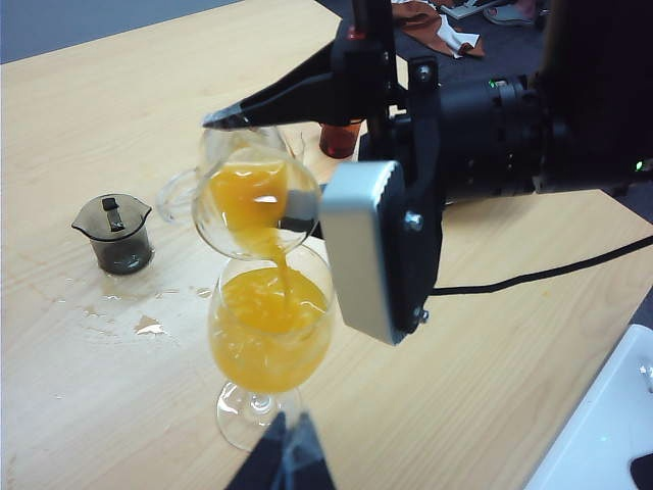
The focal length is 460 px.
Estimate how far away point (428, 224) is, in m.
0.165
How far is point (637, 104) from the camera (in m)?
0.190
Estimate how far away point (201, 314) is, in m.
0.458
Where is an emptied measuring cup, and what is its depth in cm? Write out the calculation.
Position in the image: (112, 218)
Endpoints: (110, 194), (112, 272)
Size in pixels = √((112 − 110)² + (272 − 194)²) = 78 px
Physical size ≈ 7.9 cm
Distance from the camera = focal length × physical size ÷ size in pixels = 460 × 7.9 ÷ 78 = 46.6 cm
